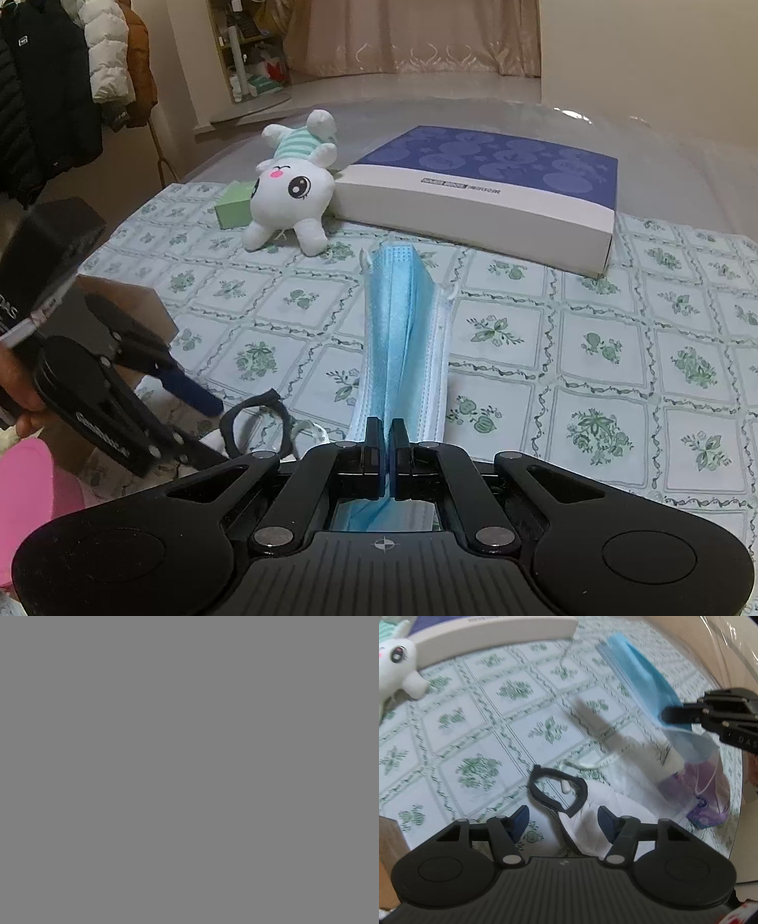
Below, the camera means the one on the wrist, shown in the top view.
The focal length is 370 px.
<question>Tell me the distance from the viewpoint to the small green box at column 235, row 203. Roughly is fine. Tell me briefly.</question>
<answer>54 centimetres or so.</answer>
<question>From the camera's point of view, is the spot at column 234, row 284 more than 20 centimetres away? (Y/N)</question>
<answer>Y</answer>
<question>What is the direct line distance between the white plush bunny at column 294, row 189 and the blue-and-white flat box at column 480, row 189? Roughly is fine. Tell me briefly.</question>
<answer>Approximately 22 centimetres.</answer>
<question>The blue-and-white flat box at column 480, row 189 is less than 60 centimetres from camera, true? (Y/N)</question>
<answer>Y</answer>
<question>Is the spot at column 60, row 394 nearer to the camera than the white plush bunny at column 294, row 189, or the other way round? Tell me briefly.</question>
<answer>The spot at column 60, row 394 is the nearer one.</answer>
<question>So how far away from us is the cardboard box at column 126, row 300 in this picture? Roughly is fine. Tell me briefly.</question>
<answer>Close to 37 centimetres.</answer>
